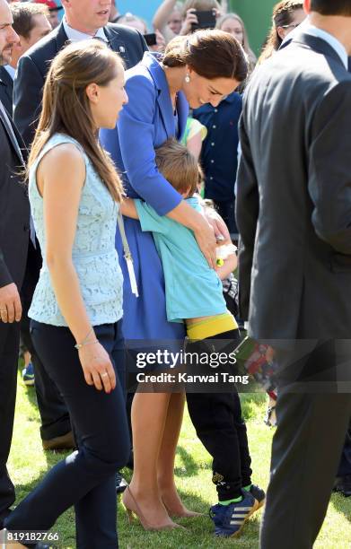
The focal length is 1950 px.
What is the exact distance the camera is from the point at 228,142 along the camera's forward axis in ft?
46.5

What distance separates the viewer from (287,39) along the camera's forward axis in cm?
616

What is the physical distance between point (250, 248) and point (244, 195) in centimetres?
17

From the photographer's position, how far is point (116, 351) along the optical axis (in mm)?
6258

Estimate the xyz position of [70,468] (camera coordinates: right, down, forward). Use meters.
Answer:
(-0.32, 0.60, 6.04)

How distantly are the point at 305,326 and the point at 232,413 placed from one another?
223 cm

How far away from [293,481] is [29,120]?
12.1 feet

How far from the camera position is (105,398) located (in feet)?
19.5

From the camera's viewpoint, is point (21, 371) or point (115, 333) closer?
point (115, 333)

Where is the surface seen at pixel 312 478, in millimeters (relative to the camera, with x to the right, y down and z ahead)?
(391, 581, 5559)

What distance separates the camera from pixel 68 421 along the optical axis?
9.68m

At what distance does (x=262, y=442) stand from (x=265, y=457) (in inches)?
17.9

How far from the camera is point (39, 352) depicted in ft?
20.1

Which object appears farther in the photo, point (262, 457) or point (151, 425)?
point (262, 457)

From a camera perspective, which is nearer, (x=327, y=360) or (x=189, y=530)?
(x=327, y=360)

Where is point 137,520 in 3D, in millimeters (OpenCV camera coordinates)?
(-151, 988, 7832)

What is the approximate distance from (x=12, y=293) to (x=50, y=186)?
144 cm

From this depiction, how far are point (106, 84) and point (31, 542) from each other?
1.48 meters

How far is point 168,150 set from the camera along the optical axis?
7.67 metres

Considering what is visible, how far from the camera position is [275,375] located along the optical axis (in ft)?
19.2

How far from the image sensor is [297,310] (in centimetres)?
542

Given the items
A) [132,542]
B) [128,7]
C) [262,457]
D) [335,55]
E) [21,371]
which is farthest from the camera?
[128,7]

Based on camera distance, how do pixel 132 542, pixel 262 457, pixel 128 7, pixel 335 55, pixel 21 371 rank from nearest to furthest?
pixel 335 55, pixel 132 542, pixel 262 457, pixel 21 371, pixel 128 7
